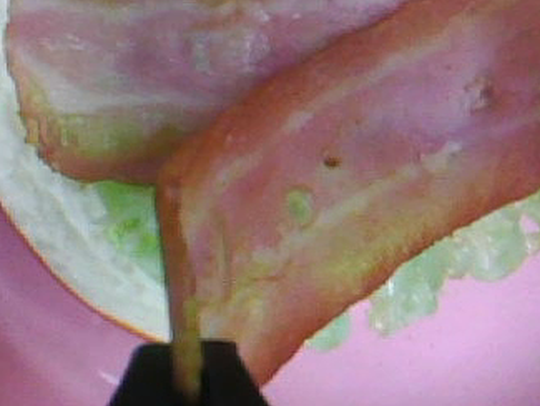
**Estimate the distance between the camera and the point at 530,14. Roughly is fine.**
Roughly 0.15 m

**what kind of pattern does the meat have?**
pale, fatty streaks

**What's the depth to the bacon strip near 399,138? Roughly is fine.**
Roughly 0.15 m

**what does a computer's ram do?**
temporarily holds data in use

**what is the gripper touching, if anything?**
a strip of bacon

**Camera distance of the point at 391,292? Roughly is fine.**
Roughly 0.17 m

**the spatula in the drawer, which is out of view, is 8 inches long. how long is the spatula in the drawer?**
the spatula is 8 inches long.

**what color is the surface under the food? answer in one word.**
pink

